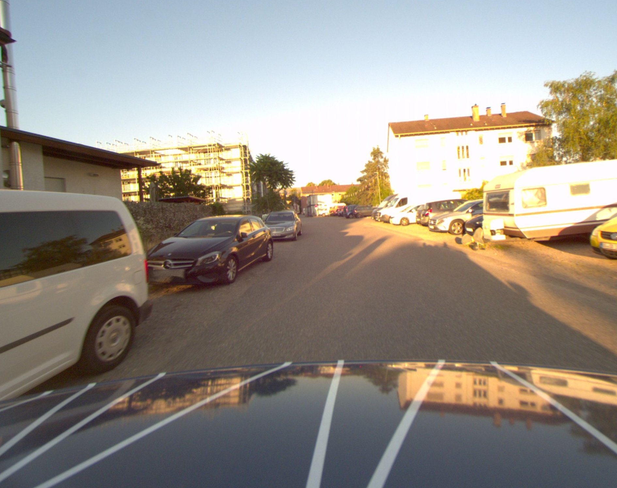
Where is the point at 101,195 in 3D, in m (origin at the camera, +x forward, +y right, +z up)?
(12.27, -7.82, 1.94)

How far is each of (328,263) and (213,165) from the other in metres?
41.5

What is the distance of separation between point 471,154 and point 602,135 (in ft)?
43.5

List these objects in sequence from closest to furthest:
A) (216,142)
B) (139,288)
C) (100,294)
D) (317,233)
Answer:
(100,294)
(139,288)
(317,233)
(216,142)

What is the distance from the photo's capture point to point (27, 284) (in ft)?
9.11

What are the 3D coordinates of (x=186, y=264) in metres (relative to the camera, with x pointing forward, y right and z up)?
(6.75, -2.52, -0.41)

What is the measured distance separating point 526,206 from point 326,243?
28.0 feet

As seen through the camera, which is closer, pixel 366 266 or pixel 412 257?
pixel 366 266

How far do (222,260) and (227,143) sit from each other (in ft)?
147

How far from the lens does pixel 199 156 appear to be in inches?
1907

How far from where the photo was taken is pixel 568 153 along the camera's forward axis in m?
24.9

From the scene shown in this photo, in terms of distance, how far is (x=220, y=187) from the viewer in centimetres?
4834

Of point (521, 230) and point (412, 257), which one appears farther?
point (412, 257)

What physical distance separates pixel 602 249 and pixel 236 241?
7.81 meters

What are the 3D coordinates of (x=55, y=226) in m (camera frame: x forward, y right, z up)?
(2.96, -2.24, 0.18)

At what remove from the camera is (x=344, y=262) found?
9.21 meters

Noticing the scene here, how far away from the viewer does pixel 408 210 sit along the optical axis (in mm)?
20402

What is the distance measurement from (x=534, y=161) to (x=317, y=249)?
2602 cm

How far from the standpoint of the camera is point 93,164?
1169cm

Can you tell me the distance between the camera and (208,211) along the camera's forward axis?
18033 millimetres

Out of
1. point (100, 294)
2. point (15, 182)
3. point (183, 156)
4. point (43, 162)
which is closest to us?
point (100, 294)

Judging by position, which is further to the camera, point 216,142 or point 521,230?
point 216,142

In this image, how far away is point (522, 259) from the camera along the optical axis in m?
7.70
